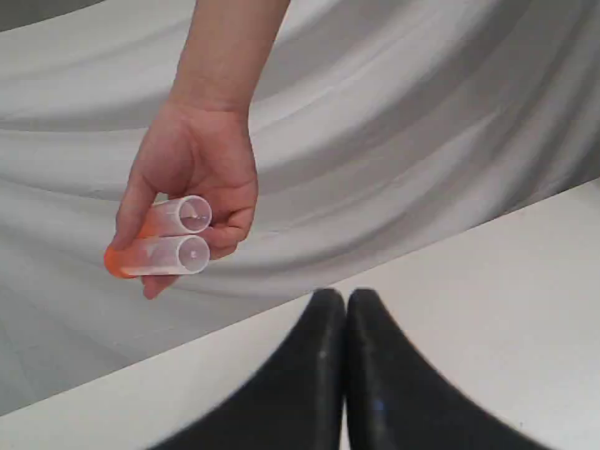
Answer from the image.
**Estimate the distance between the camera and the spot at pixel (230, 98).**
41.0 cm

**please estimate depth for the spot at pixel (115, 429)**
66.6 cm

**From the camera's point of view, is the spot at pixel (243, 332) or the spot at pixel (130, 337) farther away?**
the spot at pixel (130, 337)

